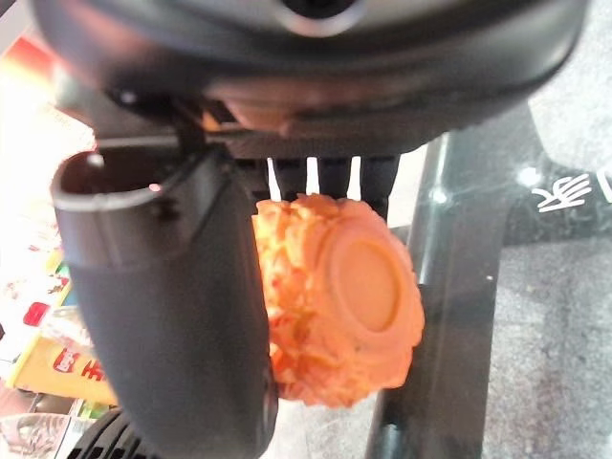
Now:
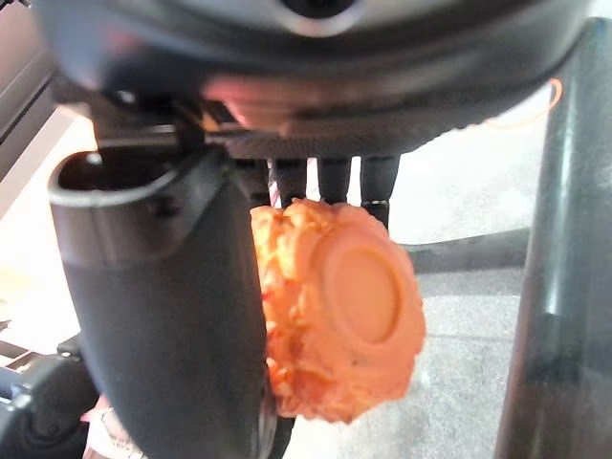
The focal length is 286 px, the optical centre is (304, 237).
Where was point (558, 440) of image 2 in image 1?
[409, 399]
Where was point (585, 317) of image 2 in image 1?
[435, 296]
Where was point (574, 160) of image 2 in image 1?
[443, 164]
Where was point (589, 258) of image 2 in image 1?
[443, 247]
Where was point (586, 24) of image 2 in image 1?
hidden
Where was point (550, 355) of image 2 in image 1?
hidden
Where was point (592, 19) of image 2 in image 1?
hidden
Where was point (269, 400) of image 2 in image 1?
on the gripper
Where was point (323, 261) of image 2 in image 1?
moved
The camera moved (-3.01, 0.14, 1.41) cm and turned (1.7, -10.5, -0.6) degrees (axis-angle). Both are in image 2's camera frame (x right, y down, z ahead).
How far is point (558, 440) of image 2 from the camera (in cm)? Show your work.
In image 1: (409, 399)
Lens distortion: too large to triangulate
Depth ~ 12.1 cm
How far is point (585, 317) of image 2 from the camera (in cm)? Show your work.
In image 1: (435, 296)
Lens distortion: small
Corrected for the turn = (435, 296) rotated by (-1.7, 10.5, 0.6) degrees = (506, 314)
Shift in x = 506 - 585 = -79 px
Pixels from centre = 506 - 304 = 202 px
Depth = (focal length * move right - pixels from centre * move ahead) / shift = (286 * (-3.01) - 202 * 1.41) / (-79) = (-860.86 - 284.82) / (-79) = -1145.68 / (-79) = 14.5 cm
